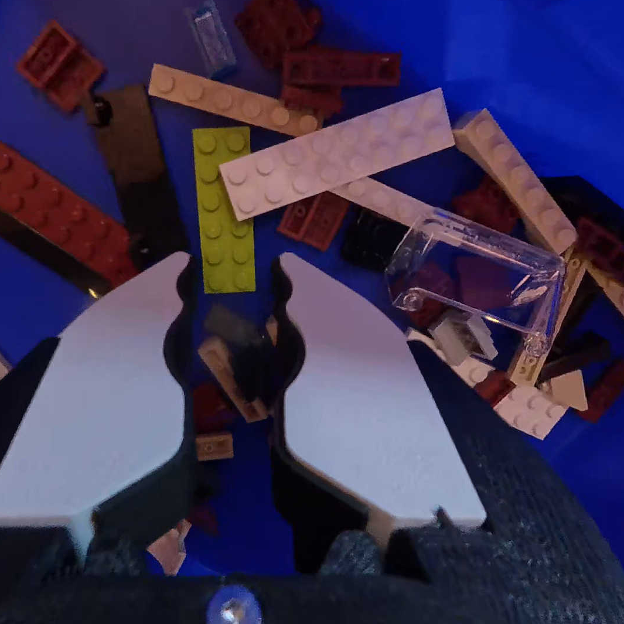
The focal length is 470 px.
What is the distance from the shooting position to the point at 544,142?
0.130m

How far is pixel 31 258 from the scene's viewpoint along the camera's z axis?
131 mm

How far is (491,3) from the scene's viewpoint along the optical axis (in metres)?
0.093

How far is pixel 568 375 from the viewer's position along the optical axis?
0.557ft

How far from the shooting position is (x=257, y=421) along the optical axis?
163mm

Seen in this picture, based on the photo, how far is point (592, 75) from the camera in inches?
3.86

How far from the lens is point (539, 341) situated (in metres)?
0.156

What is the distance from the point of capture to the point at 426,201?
14.8 centimetres

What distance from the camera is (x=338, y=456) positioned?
0.242 feet
